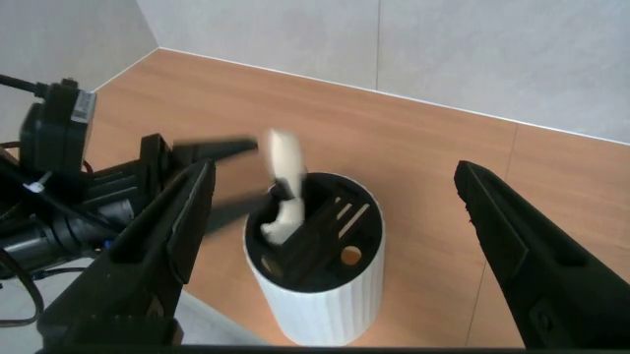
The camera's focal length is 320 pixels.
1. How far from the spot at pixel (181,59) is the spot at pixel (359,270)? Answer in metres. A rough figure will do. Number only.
0.97
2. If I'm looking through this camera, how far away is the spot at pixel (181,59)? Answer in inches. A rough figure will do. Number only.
40
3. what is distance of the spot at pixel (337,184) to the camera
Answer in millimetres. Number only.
374
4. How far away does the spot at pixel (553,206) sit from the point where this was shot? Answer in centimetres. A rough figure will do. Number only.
55
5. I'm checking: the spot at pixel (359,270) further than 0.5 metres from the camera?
No.
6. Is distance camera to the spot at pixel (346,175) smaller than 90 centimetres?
Yes.
